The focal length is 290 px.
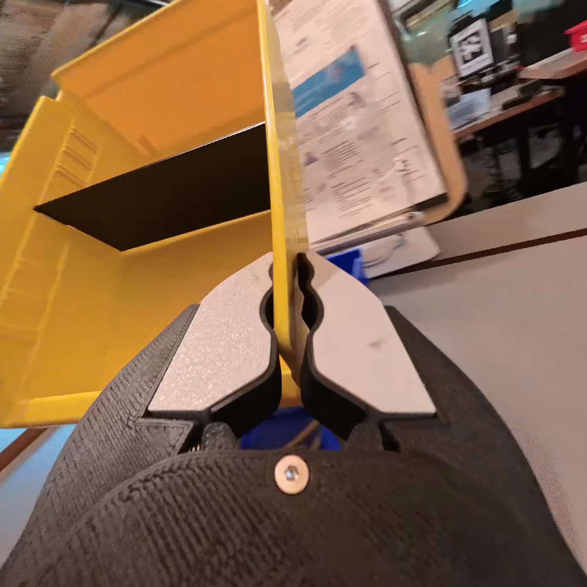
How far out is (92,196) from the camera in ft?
0.681

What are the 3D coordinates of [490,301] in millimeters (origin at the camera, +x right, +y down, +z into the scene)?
(238, 7, 352)

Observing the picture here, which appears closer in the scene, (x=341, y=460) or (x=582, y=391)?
(x=341, y=460)

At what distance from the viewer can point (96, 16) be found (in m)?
2.942

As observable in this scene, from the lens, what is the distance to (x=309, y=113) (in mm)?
466

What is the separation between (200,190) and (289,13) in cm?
51.3

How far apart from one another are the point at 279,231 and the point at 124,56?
0.263 metres

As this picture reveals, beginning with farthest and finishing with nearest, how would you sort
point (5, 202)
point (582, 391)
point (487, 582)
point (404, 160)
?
point (404, 160) > point (582, 391) > point (5, 202) > point (487, 582)

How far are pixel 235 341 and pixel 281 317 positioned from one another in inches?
1.01

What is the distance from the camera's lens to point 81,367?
22.4cm

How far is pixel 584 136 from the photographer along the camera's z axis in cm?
170.8

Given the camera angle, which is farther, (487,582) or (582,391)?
(582,391)

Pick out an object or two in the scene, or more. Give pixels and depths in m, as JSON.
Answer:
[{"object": "black divider", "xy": [177, 188], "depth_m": 0.207}]

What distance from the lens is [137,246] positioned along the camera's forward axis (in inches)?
10.54

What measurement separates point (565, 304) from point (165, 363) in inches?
15.21

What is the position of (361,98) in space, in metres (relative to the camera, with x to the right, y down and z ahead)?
(0.106, -0.305, 0.426)

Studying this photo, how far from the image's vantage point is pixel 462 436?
0.203 ft

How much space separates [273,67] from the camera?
149 millimetres
